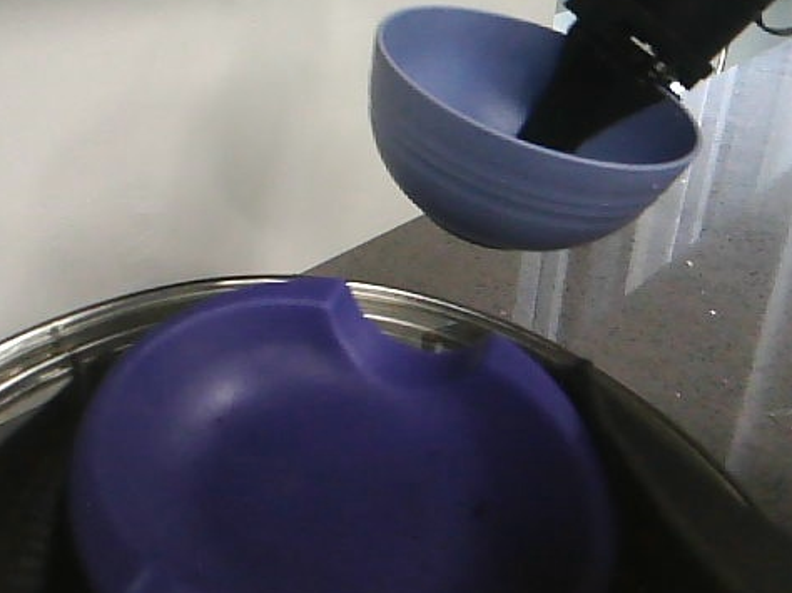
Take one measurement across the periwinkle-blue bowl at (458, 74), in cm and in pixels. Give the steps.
Real size: about 12.1 cm
Edges: (374, 57), (642, 211)
Size in the image = sqrt((642 - 374)^2 + (211 - 57)^2) = 309 px
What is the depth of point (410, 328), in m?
0.19
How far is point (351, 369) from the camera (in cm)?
10.0
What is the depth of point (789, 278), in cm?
66.9
